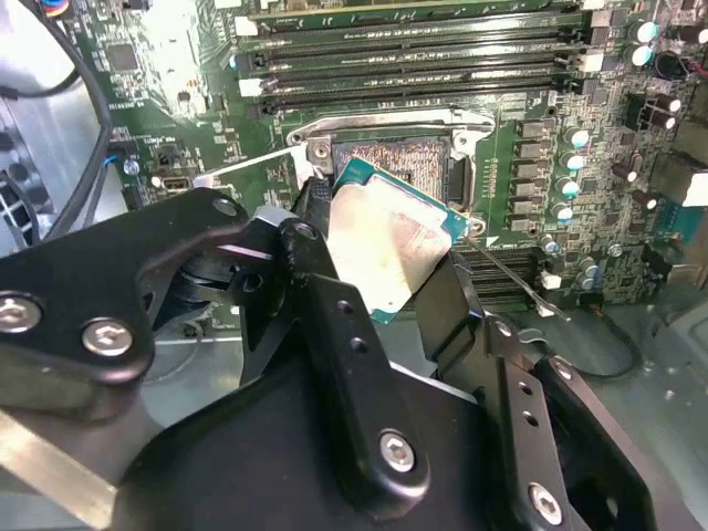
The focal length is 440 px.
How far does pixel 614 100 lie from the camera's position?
0.692 feet

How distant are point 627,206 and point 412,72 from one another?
142 mm

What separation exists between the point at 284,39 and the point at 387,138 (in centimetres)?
6.6

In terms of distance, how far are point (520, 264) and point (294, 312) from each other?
0.663 feet

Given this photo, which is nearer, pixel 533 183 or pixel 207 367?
pixel 533 183

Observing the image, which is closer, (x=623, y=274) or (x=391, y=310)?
(x=391, y=310)

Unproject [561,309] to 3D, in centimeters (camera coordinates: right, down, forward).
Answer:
(13.4, 2.9, 27.9)

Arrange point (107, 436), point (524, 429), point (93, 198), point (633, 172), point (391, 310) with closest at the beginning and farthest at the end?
point (107, 436) < point (524, 429) < point (391, 310) < point (93, 198) < point (633, 172)

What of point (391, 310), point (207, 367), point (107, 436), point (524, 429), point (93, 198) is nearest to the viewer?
point (107, 436)

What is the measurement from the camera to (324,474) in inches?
2.41

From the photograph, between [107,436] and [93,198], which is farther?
[93,198]

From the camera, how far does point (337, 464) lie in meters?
0.062

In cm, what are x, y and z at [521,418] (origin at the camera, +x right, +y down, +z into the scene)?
(3.2, 2.9, 8.3)

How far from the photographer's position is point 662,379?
0.226 metres

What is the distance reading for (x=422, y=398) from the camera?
0.084 meters

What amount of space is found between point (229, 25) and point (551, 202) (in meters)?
0.185

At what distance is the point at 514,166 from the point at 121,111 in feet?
0.652

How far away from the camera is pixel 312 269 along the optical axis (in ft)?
0.318

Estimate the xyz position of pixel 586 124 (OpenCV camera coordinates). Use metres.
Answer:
(0.117, -0.069, 0.217)

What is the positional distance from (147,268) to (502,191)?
0.661 ft

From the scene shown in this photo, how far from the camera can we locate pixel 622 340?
0.828 ft

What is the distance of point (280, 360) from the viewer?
92 mm

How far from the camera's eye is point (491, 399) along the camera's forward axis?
3.52 inches
